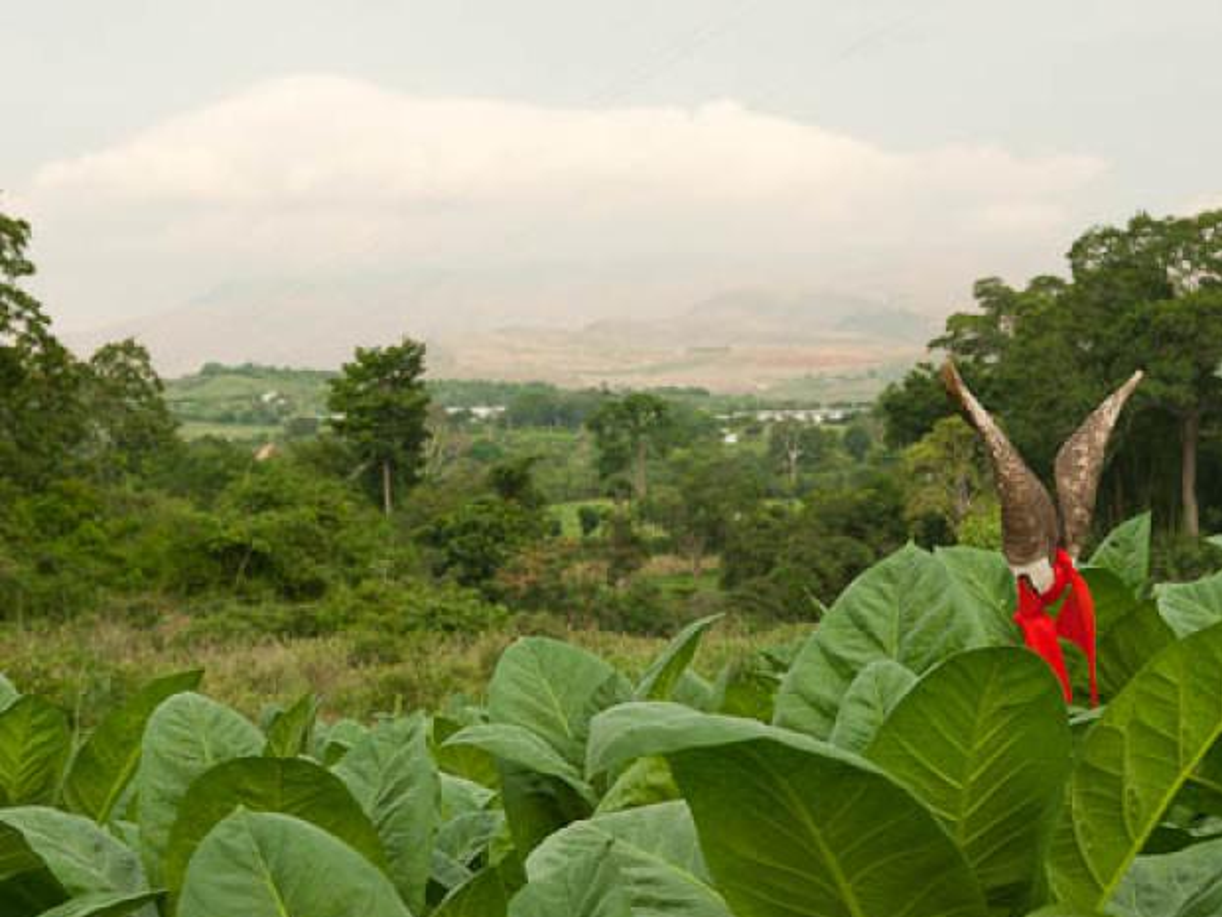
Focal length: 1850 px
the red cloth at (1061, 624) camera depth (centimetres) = 301
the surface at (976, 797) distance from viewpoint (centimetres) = 204
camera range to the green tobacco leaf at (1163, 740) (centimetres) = 206
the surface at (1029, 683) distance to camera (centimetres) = 199
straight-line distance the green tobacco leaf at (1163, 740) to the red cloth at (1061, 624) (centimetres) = 95
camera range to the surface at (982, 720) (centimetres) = 201
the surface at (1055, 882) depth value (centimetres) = 209
